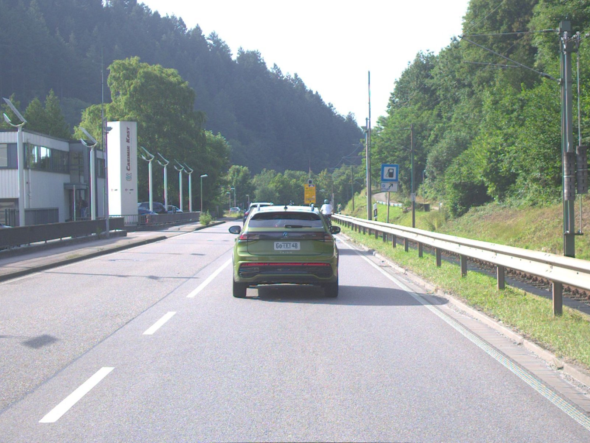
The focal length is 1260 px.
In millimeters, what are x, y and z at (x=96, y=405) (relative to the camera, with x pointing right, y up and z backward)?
(-1485, -1364, -9465)

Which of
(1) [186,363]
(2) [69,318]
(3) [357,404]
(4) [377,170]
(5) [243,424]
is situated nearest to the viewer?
(5) [243,424]

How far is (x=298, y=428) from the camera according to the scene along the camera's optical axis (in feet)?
28.5

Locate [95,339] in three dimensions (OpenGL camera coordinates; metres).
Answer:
(-2.20, -1.29, -13.95)

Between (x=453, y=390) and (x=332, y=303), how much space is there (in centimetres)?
883

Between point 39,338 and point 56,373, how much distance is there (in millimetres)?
3052

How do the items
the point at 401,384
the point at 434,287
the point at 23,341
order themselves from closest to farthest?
1. the point at 401,384
2. the point at 23,341
3. the point at 434,287

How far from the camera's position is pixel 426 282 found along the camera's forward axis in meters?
24.3

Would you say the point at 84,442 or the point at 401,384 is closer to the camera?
the point at 84,442

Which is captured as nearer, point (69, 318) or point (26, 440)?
point (26, 440)

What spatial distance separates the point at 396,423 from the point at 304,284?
10.5m

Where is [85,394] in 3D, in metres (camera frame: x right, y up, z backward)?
(-1.66, -1.36, -10.05)

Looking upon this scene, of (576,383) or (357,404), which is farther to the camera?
(576,383)

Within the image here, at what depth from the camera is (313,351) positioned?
1297 cm

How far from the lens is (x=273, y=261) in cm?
1930

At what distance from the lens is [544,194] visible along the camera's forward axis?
7195cm

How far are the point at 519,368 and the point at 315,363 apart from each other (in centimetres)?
192

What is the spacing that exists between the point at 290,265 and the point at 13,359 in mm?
7540

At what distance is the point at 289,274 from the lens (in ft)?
63.2

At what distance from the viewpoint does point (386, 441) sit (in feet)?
26.8

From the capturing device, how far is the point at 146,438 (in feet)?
27.0

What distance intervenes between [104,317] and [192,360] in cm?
462

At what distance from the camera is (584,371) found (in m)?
11.0
